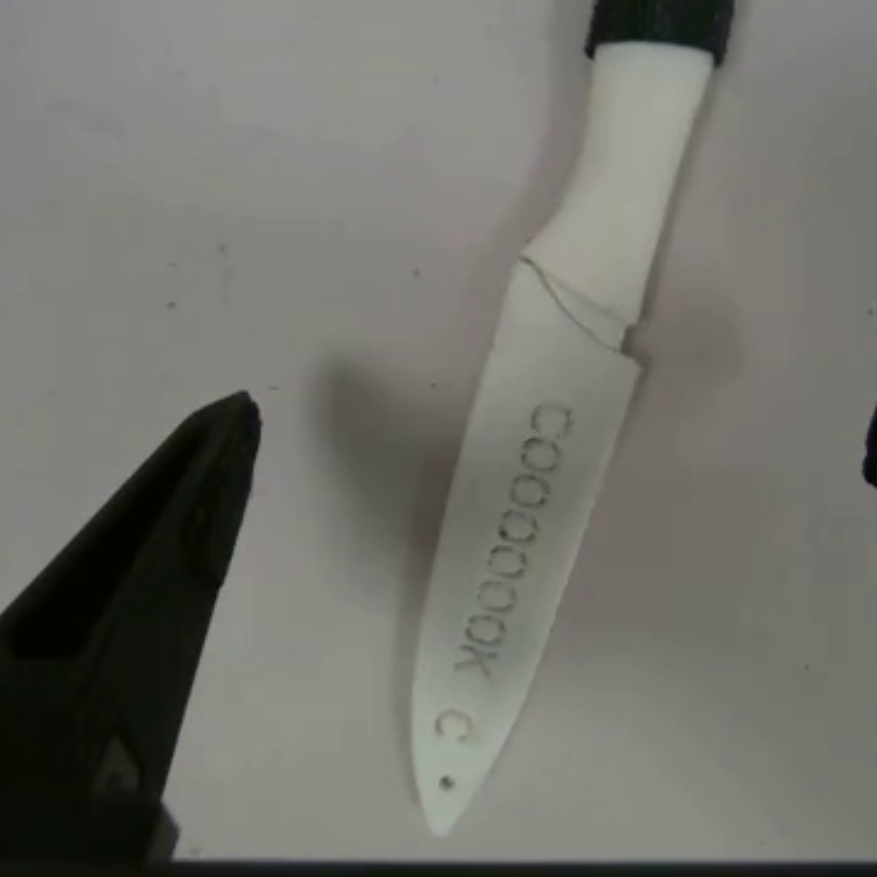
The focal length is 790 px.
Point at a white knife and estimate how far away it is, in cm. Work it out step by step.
Pixel: (556, 386)
Endpoints: (481, 387), (619, 427)
Size in pixels = √((619 − 481)² + (427 − 387)²) = 144 px
Physical size ≈ 2.5 cm
Depth = focal length × physical size / size in pixels = 790 × 2.5 / 144 = 13.7 cm
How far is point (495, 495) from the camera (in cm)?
14.1
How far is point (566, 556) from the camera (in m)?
0.142
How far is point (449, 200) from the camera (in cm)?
13.4
